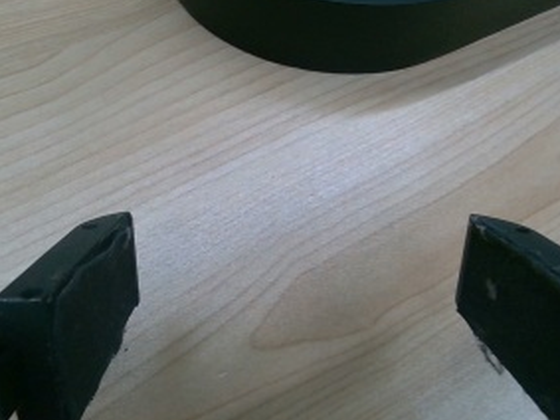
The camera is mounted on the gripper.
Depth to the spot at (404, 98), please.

15.9 centimeters

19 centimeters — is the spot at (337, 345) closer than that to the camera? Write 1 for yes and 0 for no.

1

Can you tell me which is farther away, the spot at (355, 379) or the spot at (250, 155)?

the spot at (250, 155)

